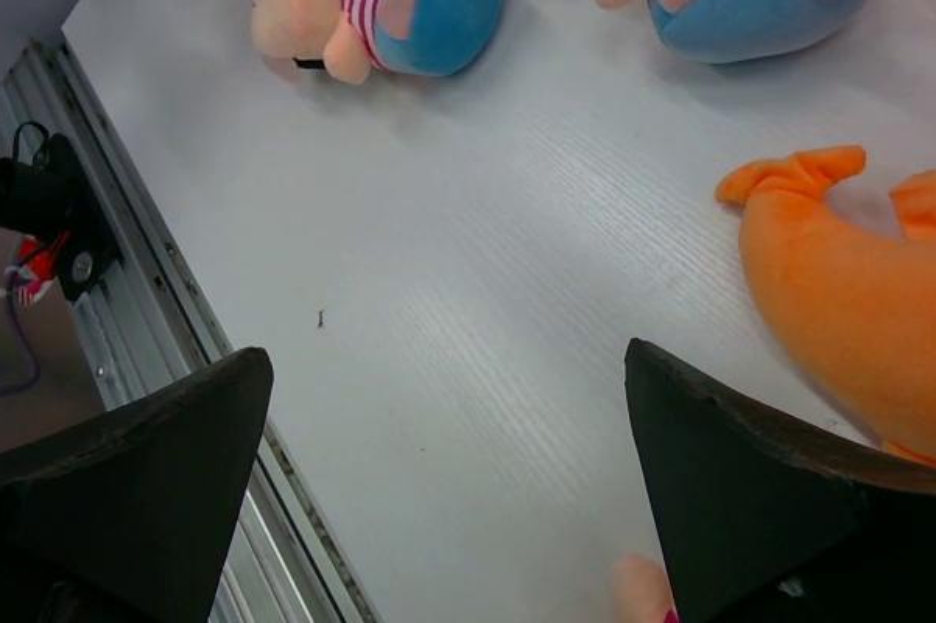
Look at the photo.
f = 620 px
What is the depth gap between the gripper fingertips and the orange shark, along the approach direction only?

The orange shark is 4.5 cm ahead.

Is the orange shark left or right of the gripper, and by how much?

Probably 14.1 cm to the right.

